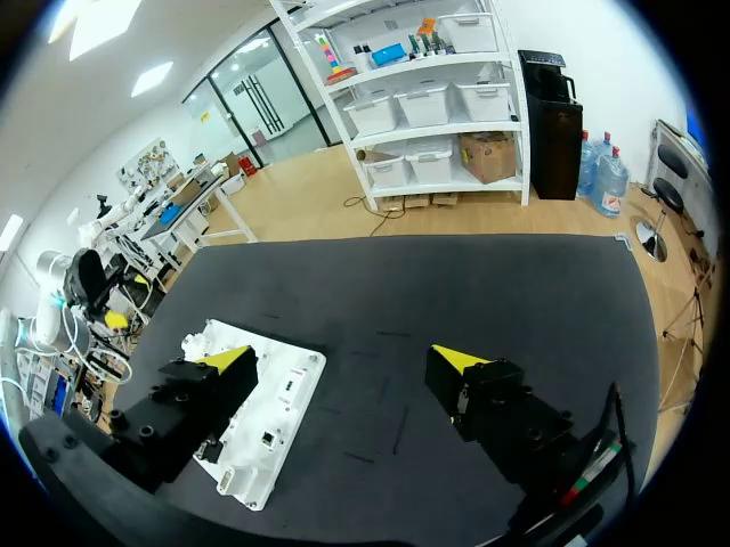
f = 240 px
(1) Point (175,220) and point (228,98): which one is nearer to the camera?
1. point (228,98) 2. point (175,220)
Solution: 2
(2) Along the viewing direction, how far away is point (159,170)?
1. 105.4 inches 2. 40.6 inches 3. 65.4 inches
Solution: 1
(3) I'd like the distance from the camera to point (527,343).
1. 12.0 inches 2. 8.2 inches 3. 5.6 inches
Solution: 2
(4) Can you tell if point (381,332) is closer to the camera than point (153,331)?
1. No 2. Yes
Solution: 2
